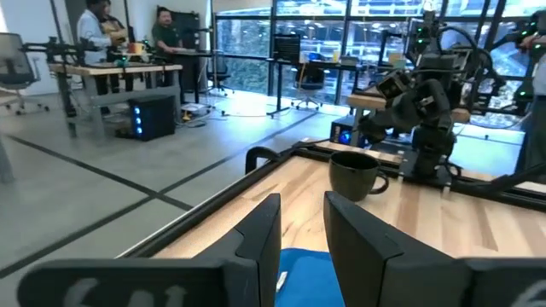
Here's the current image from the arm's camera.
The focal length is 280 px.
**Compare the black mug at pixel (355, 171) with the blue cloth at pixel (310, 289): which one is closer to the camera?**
The blue cloth.

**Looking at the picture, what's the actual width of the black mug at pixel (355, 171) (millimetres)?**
Roughly 123 millimetres.

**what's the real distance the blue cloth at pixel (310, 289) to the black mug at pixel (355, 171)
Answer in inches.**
Roughly 11.2 inches.

